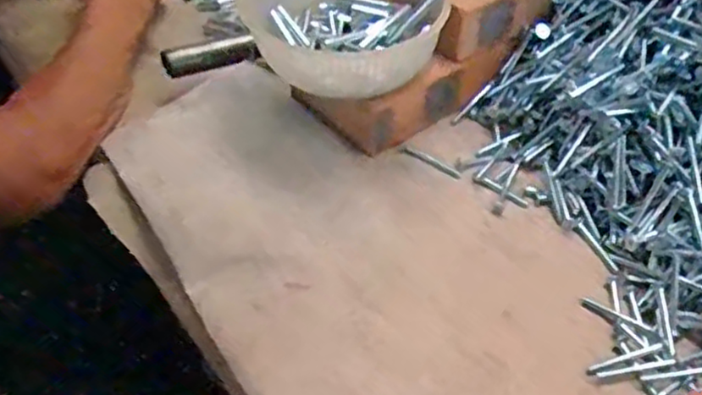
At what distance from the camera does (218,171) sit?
0.537 meters

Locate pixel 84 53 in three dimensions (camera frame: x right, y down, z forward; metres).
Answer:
(-0.217, -0.117, 0.617)

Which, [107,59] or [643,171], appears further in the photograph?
[107,59]

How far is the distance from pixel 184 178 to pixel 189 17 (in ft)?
0.926

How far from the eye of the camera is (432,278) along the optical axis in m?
0.460

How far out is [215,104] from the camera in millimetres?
596

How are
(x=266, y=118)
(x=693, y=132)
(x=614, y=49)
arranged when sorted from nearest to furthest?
(x=693, y=132)
(x=614, y=49)
(x=266, y=118)

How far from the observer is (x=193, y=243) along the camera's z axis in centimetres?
49.6

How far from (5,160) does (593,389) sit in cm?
46.6

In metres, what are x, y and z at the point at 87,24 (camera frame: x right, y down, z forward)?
(-0.219, -0.144, 0.632)

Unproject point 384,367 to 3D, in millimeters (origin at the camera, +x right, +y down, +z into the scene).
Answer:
(22, 108, 412)

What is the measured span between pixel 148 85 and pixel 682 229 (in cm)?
47.0

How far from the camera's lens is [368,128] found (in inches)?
21.44

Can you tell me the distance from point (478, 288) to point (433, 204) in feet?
0.295

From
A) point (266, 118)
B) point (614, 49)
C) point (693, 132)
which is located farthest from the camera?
point (266, 118)

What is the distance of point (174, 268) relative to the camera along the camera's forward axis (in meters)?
0.491

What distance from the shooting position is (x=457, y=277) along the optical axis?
460 mm

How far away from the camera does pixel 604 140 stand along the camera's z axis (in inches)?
19.57

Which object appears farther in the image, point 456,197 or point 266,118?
point 266,118

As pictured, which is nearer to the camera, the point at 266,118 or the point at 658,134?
the point at 658,134

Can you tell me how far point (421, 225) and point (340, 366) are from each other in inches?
5.22

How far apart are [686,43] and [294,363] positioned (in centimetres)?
35.7

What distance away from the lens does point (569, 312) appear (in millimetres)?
439
